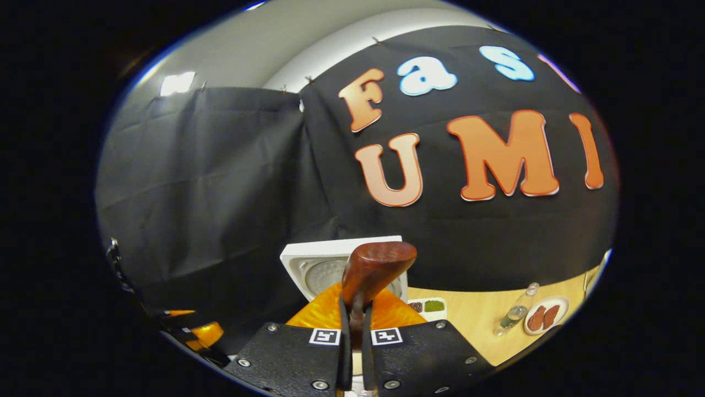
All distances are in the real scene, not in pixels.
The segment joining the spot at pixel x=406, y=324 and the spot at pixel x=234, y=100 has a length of 1.201 meters.
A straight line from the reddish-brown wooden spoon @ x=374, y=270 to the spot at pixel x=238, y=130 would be 0.989 meters long.
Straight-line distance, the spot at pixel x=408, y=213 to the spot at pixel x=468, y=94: 0.569 meters.
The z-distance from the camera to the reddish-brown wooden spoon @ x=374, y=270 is 0.076 meters.
